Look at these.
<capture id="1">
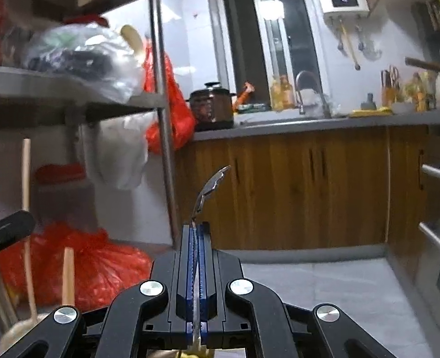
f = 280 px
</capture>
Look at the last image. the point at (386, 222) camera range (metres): 1.34
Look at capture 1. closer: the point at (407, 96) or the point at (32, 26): point at (32, 26)
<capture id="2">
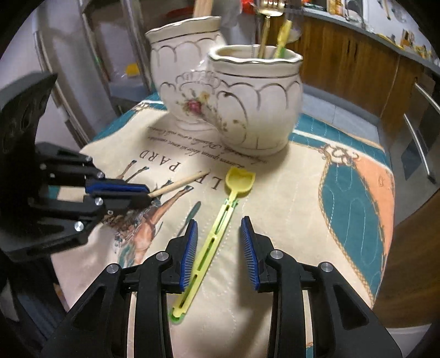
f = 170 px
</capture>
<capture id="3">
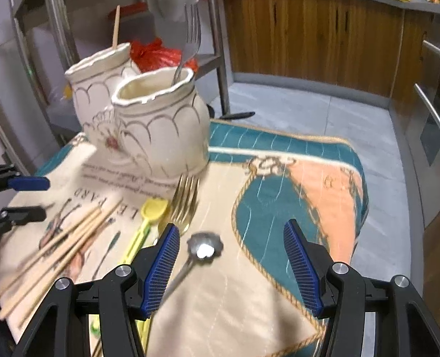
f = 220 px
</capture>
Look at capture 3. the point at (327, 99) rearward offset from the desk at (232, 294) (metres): 1.19
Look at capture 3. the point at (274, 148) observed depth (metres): 0.24
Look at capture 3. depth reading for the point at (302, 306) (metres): 0.13
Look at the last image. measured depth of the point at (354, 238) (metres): 0.16
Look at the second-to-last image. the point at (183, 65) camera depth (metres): 0.13
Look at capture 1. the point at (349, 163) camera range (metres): 1.35
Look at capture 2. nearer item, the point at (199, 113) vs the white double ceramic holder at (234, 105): white double ceramic holder at (234, 105)
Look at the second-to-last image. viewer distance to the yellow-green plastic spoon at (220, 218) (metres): 0.13
